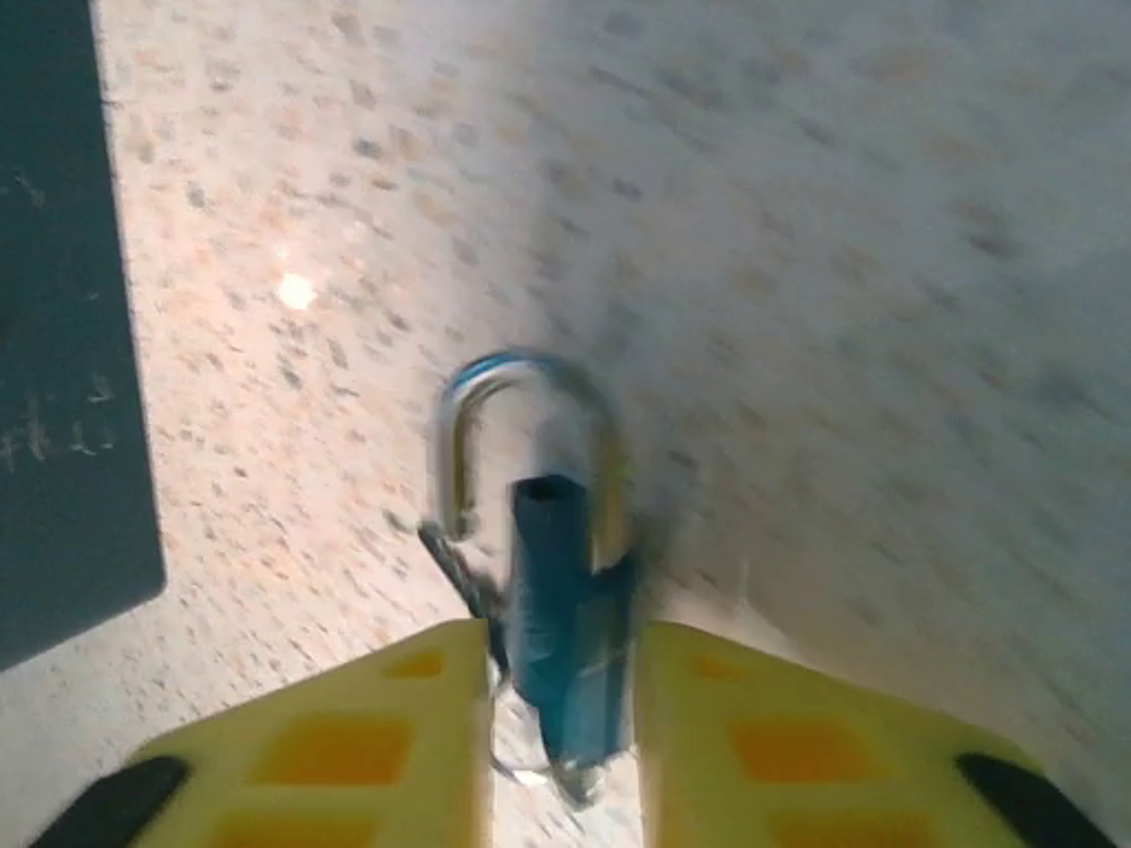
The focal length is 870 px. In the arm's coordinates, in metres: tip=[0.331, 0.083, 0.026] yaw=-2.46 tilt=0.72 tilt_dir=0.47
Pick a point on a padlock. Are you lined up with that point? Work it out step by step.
Padlock: at (566, 606)
Spot straight below the gripper: (605, 635)
Error right in the image: about -0.005 m
Error up in the image: about 0.002 m
Image right, in the arm's axes = (cos(yaw), sin(yaw)) = (cos(-2.46), sin(-2.46)) = (-0.777, -0.630)
Image up, in the arm's axes = (-sin(yaw), cos(yaw)) = (0.630, -0.777)
Move = error right * image right + error up * image up = -0.005 * (-0.777, -0.630) + 0.002 * (0.630, -0.777) = (0.005, 0.002) m
Target = tip + move = (0.331, 0.083) + (0.005, 0.002) = (0.336, 0.085) m
Distance to move = sqrt(0.005^2 + 0.002^2) = 0.005 m
Lined up (within 0.02 m)? 0.005 < 0.02, so yes
